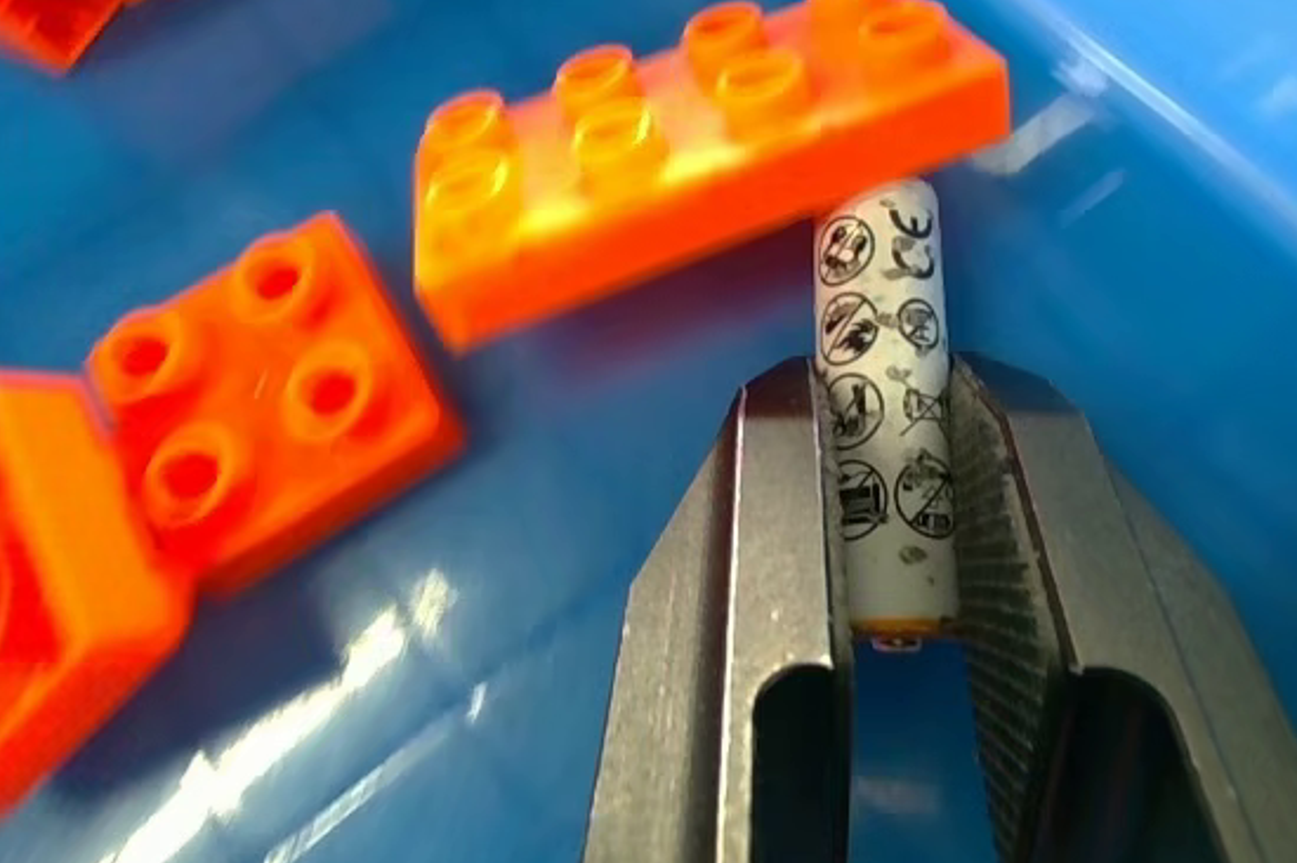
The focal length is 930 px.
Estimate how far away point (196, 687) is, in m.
0.098
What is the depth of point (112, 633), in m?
0.082
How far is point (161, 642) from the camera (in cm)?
8.6
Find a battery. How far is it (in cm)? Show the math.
Position in the image: (885, 390)
Edges: (870, 192), (902, 646)
Size in pixels = sqrt((902 - 870)^2 + (646 - 192)^2) = 455 px
Real size: about 4.5 cm
Depth = focal length * real size / size in pixels = 930 * 4.5 / 455 = 9.2 cm
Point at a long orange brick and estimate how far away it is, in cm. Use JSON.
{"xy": [701, 180], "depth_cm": 9.8}
